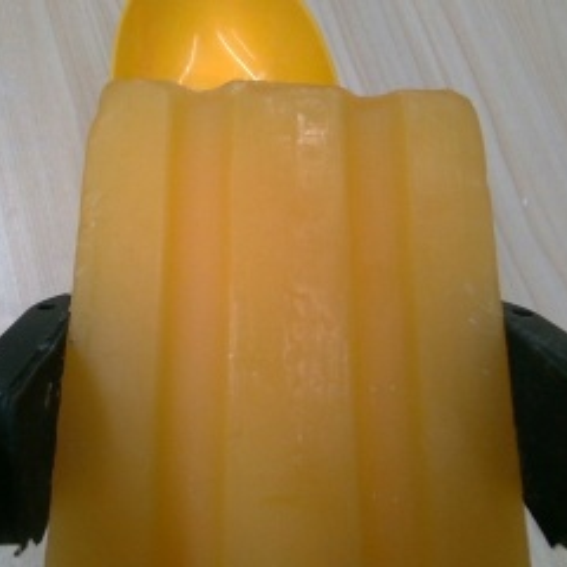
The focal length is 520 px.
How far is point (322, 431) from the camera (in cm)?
7.4
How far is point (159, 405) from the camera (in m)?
0.076
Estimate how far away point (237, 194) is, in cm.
8.1
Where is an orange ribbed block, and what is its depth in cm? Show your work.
Location: (284, 428)
Opposite edges: (72, 323), (499, 323)
Apparent size = 499 - 72 = 427 px
Physical size ≈ 6.6 cm
Depth = focal length * physical size / apparent size = 520 * 6.6 / 427 = 8.0 cm
